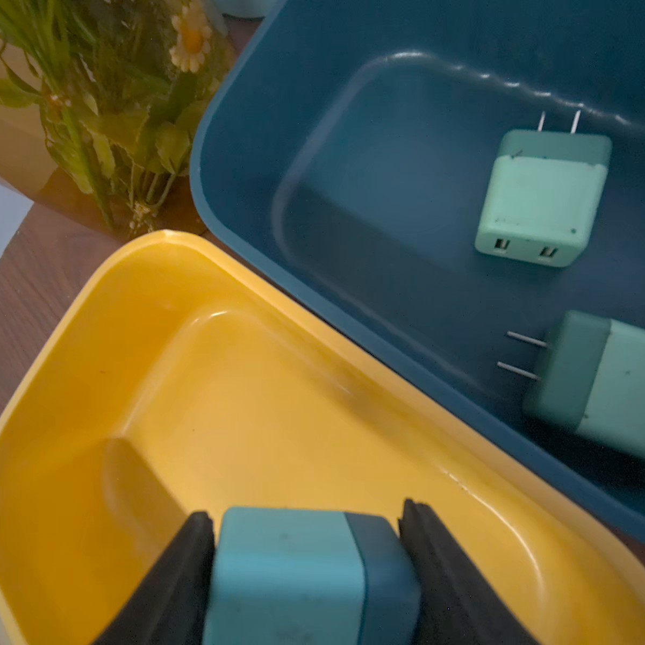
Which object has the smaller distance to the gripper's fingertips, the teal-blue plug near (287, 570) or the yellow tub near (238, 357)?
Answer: The teal-blue plug
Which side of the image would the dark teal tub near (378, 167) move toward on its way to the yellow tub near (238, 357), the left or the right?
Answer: Left
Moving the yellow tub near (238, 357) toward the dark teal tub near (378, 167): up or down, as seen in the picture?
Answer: Up
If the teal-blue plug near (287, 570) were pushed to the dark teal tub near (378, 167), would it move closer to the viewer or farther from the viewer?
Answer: Farther
